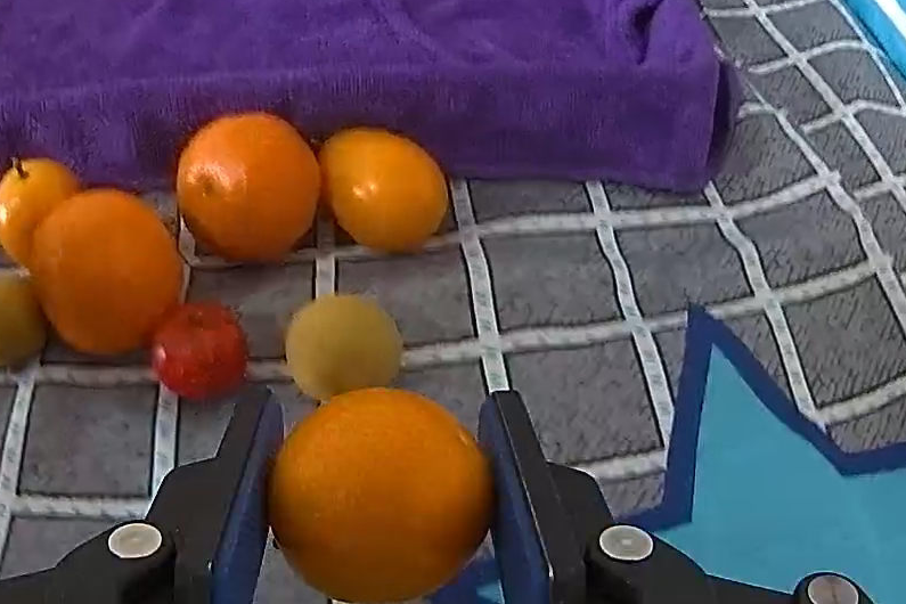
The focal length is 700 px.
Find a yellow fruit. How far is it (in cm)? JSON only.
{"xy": [339, 342], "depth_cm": 16.2}
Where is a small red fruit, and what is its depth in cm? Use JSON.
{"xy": [198, 348], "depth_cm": 16.2}
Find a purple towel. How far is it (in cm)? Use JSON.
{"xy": [483, 2], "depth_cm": 27.8}
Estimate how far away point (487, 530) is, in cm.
9.6
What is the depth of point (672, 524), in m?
0.144
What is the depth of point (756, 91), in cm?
24.1
